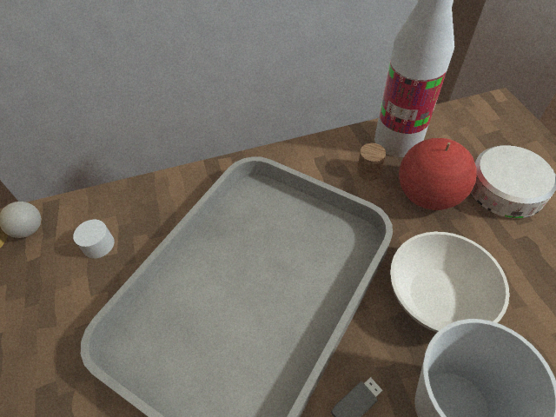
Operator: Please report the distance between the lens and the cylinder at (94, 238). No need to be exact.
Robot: 44 centimeters
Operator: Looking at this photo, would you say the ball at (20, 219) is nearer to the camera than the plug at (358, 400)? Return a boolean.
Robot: False
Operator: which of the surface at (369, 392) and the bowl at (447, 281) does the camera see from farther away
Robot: The bowl at (447, 281)
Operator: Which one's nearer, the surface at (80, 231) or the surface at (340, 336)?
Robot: The surface at (340, 336)
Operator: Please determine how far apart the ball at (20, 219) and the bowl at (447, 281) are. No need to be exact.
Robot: 45 centimeters
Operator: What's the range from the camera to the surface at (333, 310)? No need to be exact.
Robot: 41 centimeters
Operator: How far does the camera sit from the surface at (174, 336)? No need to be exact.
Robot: 40 centimeters
